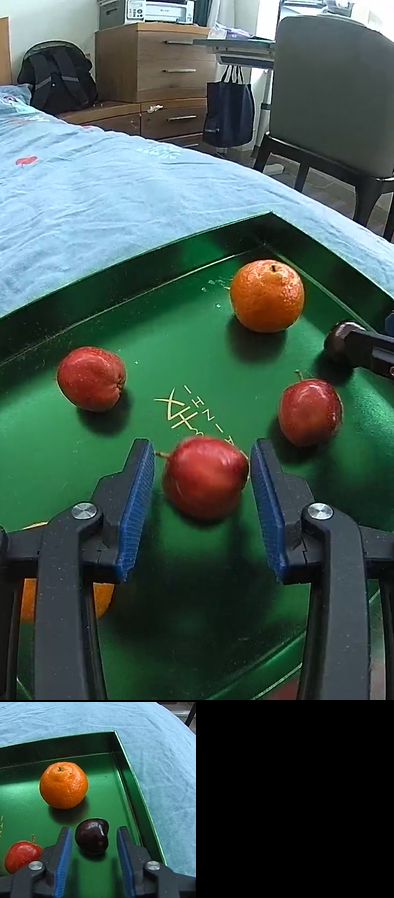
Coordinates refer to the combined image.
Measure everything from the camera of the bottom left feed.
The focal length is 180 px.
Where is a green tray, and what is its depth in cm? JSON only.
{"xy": [17, 761], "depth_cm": 21.7}
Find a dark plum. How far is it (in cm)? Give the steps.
Position in the image: (91, 835)
Endpoints: (91, 818), (91, 855)
Size in the image = 855 - 818 = 37 px
True size ~ 2.9 cm
Depth = focal length * true size / size in the image = 180 * 2.9 / 37 = 14.1 cm
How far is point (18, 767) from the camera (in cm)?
21.8
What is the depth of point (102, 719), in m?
0.285
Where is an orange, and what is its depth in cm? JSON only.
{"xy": [63, 784], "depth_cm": 15.2}
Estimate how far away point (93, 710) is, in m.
0.310
